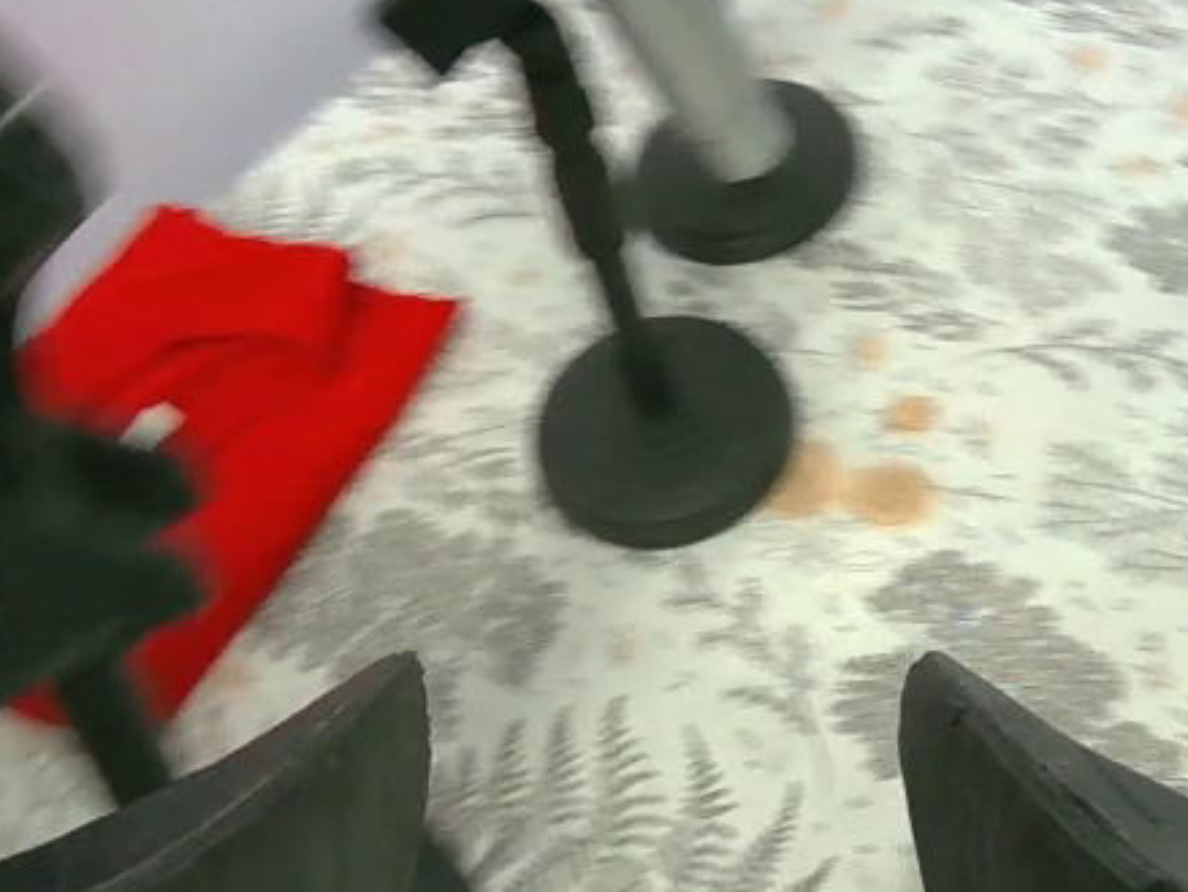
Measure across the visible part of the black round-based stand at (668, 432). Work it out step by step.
Real size ≈ 10.1 cm
Edges: (545, 480), (786, 387)
Size in the image = sqrt((786 - 545)^2 + (480 - 387)^2) = 258 px
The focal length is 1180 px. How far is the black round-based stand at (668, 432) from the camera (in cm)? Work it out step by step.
Depth = focal length * real size / size in the image = 1180 * 10.1 / 258 = 46.2 cm
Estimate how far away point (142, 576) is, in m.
0.172
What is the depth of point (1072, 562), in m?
0.413
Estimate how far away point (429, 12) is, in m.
0.306
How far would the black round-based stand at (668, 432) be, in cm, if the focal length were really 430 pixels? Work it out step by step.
Depth = focal length * real size / size in the image = 430 * 10.1 / 258 = 16.8 cm
